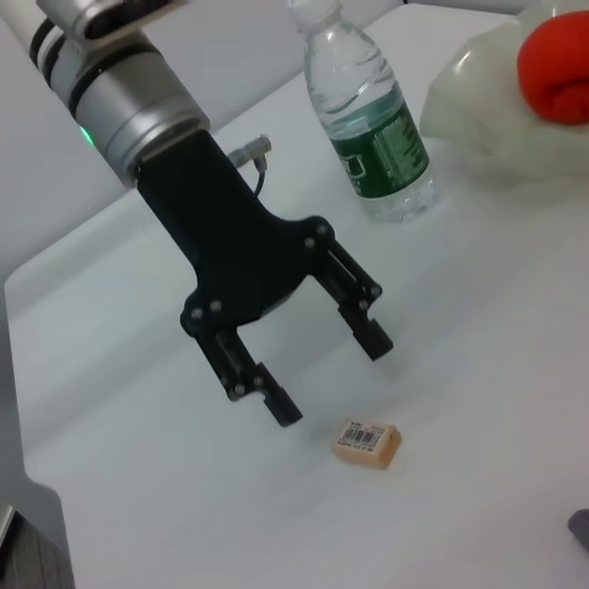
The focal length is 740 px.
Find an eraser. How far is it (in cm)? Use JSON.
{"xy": [368, 442], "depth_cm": 40.0}
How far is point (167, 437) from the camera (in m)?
0.513
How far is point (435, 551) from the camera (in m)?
0.349
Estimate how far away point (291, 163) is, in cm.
74.9
